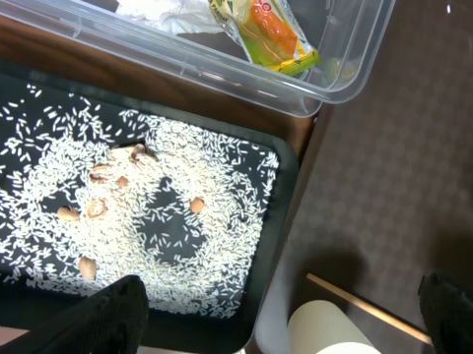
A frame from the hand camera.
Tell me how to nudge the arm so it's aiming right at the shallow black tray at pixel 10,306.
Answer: Left by 217 millimetres / down by 133 millimetres.
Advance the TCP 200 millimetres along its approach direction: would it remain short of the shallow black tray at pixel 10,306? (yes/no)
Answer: No.
